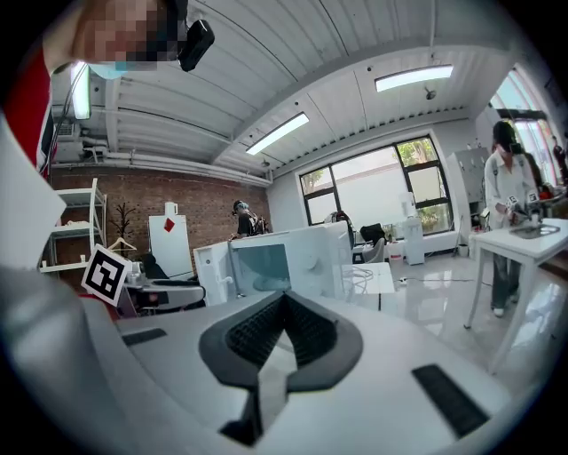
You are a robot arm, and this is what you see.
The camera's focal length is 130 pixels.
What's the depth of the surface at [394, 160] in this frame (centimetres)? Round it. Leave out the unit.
223

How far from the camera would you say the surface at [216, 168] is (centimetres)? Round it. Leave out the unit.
235

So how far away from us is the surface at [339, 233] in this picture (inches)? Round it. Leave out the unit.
14

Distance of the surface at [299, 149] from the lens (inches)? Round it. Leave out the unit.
111

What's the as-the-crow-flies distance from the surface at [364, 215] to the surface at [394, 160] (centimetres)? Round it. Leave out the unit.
139

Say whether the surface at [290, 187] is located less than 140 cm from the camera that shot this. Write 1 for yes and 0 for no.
0

